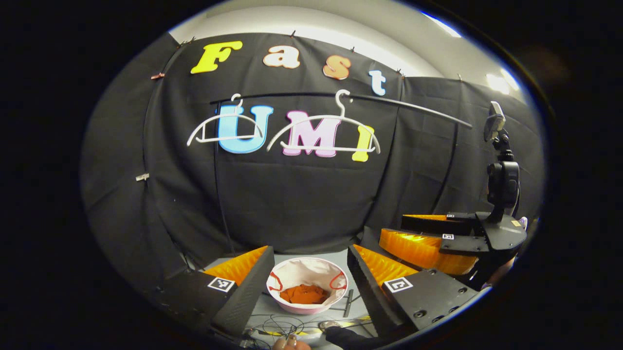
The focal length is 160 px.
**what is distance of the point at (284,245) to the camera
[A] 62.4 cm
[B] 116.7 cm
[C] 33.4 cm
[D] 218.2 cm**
[B]

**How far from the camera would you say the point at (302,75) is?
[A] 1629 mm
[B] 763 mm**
[B]

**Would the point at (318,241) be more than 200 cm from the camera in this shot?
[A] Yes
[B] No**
[B]

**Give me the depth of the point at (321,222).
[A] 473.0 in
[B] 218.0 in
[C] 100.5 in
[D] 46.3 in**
[D]

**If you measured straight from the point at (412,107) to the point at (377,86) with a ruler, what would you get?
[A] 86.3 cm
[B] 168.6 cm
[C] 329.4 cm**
[A]

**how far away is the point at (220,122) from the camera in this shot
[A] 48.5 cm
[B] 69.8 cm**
[B]

